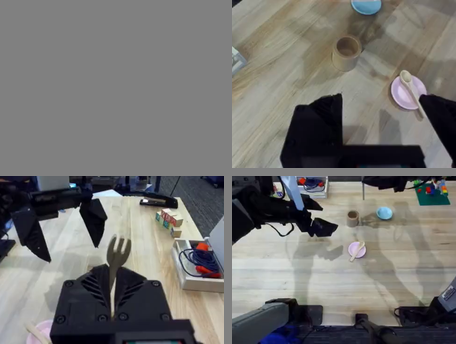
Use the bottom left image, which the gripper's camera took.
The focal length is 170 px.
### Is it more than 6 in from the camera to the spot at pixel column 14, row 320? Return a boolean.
true

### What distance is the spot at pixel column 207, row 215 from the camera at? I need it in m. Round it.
The depth is 2.55 m.

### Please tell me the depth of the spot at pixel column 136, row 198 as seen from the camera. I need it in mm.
914 mm or so.

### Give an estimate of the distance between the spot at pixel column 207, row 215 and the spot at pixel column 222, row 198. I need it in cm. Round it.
Around 79 cm.

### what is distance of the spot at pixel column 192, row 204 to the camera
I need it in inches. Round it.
It's roughly 112 in from the lens.

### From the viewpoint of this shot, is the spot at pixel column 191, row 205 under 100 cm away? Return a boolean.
false

